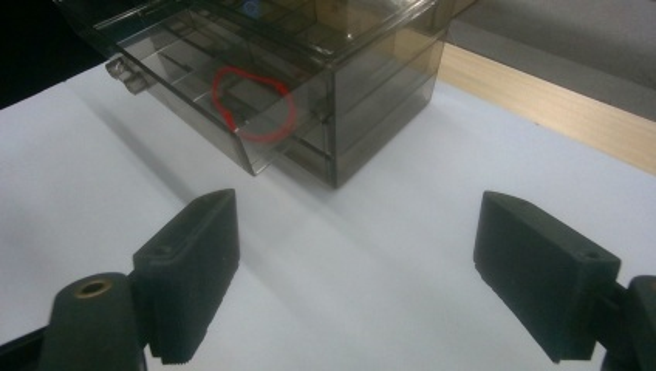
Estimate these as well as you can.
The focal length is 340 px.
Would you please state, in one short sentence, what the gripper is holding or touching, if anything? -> The gripper is open and is not holding anything.
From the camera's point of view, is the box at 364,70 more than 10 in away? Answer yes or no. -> no
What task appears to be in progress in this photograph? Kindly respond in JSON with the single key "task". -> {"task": "opening or closing a drawer of a transparent storage box, or handling the item inside it"}
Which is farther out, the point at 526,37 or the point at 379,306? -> the point at 526,37
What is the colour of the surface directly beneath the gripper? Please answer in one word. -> White
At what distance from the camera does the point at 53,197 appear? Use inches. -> 10.4 in
